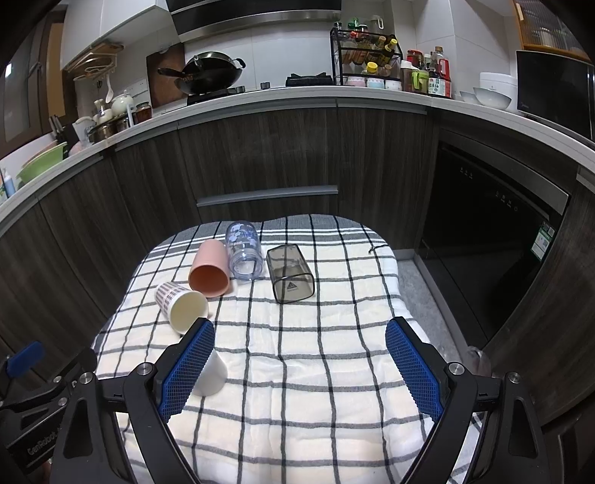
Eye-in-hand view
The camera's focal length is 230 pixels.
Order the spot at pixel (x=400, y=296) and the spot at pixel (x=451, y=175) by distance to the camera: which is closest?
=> spot at pixel (x=400, y=296)
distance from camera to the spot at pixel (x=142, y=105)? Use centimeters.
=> 100.2
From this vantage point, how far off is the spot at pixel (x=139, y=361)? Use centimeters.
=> 28.3
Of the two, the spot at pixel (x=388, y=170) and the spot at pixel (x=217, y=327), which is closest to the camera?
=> spot at pixel (x=217, y=327)
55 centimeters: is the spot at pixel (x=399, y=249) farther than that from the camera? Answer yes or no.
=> Yes.
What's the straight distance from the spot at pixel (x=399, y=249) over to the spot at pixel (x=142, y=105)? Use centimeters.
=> 168.9
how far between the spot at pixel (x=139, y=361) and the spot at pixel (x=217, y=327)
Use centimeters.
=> 15.6
